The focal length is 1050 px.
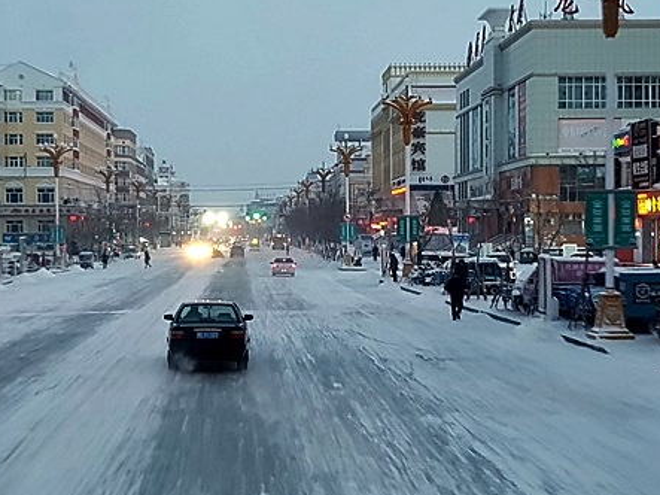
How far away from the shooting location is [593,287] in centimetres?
3083

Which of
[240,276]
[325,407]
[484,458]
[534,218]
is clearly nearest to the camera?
[484,458]

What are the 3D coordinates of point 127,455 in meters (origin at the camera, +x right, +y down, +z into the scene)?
(-2.29, 2.35, 11.74)

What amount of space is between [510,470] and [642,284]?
54.9 ft

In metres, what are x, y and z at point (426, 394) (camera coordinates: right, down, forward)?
(1.55, 2.36, 16.88)

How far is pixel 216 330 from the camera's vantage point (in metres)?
19.3

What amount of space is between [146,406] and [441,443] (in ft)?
16.0

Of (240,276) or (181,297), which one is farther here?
(240,276)

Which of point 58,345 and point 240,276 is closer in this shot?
point 58,345

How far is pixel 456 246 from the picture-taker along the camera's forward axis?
70532 millimetres

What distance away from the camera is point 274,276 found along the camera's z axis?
215ft

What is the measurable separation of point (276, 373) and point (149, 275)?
49.9m

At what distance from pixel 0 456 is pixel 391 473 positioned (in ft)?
14.4

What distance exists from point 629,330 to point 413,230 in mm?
34669

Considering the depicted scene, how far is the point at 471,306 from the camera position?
39.0m

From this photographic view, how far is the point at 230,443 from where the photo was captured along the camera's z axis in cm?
1249

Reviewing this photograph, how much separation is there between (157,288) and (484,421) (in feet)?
124

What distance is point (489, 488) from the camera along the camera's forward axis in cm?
1032

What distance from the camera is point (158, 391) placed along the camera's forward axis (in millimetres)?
16911

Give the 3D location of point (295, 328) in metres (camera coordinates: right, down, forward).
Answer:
(-0.96, 2.26, 29.06)

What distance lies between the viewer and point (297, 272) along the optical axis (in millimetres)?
75192

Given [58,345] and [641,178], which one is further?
[641,178]

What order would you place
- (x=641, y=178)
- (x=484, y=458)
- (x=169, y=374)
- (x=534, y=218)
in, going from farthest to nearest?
1. (x=534, y=218)
2. (x=641, y=178)
3. (x=169, y=374)
4. (x=484, y=458)
